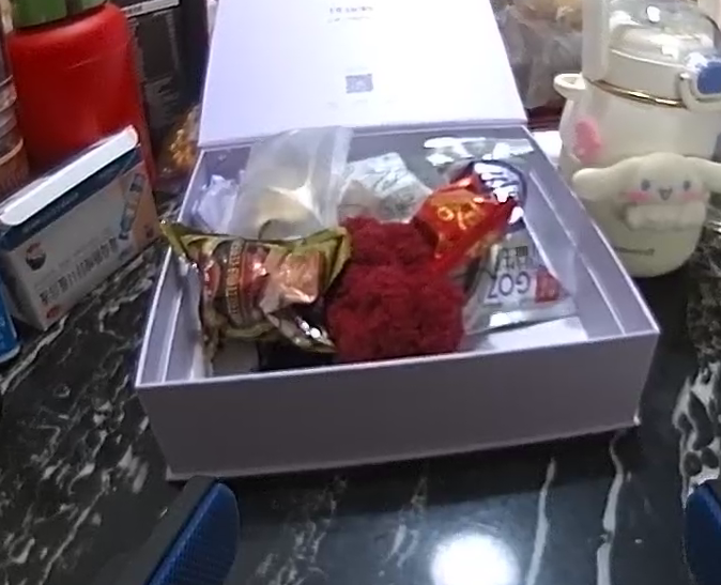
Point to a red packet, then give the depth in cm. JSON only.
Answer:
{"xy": [458, 218], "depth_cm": 31.7}

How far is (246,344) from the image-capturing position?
1.145 feet

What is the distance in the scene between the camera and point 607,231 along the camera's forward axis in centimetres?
34.9

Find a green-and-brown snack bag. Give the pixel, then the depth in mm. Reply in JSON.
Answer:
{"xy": [263, 276], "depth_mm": 311}

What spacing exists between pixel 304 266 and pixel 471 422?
0.113 metres

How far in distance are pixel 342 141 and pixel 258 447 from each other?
7.77 inches

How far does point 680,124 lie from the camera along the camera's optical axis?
309 mm

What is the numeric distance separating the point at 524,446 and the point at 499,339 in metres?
0.070

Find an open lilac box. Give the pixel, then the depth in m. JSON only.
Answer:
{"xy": [400, 416], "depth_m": 0.272}

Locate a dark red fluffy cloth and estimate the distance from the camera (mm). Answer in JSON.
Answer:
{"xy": [396, 292], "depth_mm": 286}

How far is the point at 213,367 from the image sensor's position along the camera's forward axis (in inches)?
12.99

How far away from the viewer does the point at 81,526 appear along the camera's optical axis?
0.268 m

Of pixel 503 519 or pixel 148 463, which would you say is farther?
pixel 148 463

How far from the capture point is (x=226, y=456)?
0.279 meters

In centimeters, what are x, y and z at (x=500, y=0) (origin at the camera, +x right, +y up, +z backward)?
(11.7, 26.1, -53.7)

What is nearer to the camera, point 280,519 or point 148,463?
point 280,519

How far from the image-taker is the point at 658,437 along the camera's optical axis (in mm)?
283

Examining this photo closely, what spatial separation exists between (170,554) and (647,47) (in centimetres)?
32.1

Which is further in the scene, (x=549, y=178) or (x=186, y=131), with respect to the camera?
(x=186, y=131)

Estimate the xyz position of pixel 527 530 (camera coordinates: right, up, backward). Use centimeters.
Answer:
(6.7, -9.9, -25.3)

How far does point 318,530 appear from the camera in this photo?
0.863 ft
